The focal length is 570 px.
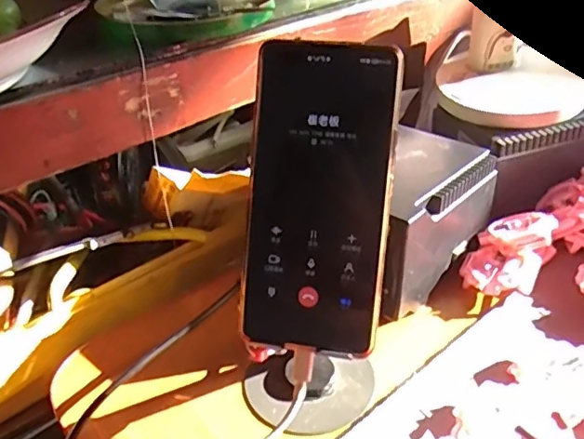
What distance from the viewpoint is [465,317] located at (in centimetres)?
41.2

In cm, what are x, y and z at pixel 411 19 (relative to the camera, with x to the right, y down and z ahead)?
(10.8, -18.0, 51.4)

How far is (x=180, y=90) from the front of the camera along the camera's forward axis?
38.3 centimetres

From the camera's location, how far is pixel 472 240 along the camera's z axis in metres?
0.450

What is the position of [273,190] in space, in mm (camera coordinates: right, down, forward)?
(-10, -16, 312)

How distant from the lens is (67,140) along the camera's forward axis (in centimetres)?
34.0

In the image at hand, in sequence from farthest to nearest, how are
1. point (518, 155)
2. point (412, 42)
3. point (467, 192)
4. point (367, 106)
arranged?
point (412, 42) → point (518, 155) → point (467, 192) → point (367, 106)

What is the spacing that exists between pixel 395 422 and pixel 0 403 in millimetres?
285

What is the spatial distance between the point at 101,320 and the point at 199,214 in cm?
13.0

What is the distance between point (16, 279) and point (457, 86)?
407mm

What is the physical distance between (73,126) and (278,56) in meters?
0.133

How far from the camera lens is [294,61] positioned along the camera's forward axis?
30.0cm

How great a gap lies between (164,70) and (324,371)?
0.719ft

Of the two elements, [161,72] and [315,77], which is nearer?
[315,77]

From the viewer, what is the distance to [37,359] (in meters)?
0.418

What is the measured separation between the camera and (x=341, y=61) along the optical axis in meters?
0.296

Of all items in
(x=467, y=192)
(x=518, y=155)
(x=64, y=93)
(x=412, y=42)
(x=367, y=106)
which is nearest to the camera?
(x=367, y=106)

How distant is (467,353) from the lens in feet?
1.222

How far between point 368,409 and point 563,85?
34.6 centimetres

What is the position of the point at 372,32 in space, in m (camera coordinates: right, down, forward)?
(0.069, -0.160, 0.486)

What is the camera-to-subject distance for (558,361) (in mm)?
350

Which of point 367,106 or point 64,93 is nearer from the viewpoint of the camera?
point 367,106
